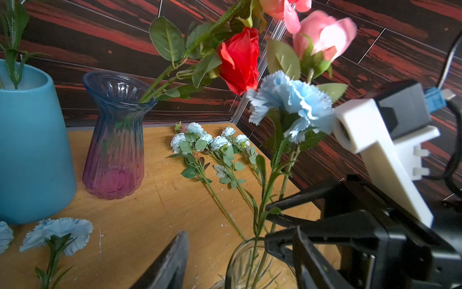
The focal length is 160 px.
If this image were rotated 180 degrees, on which side of the blue vase at (52, 180) would the red rose at (239, 50) be, left or right?
left
Would a gripper entering from the right border of the photo reach the purple vase at (114, 165) sooner than one entering from the left border?
no
To help someone find the blue vase at (52, 180), should I tell them to look left of the red rose at (239, 50) in the image?
yes
